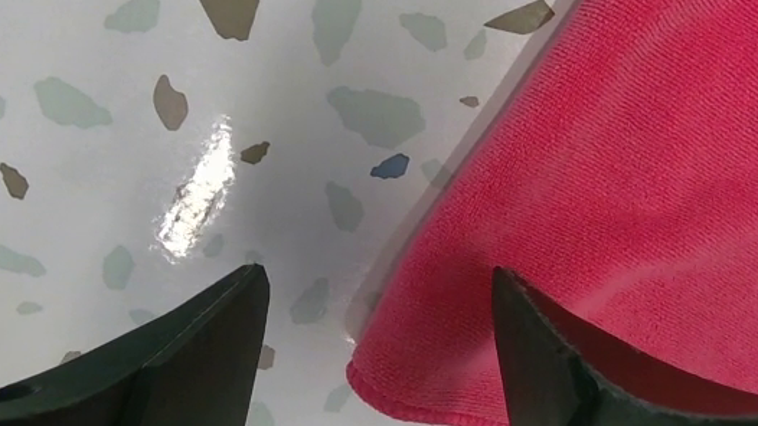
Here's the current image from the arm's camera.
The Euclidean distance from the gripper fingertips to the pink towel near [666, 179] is 8.7 centimetres.
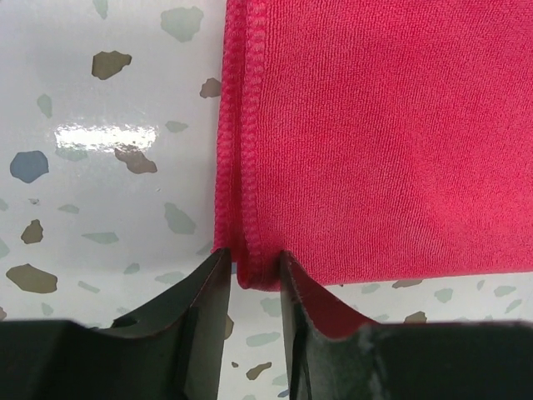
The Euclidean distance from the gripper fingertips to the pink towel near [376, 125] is 7.9 centimetres.
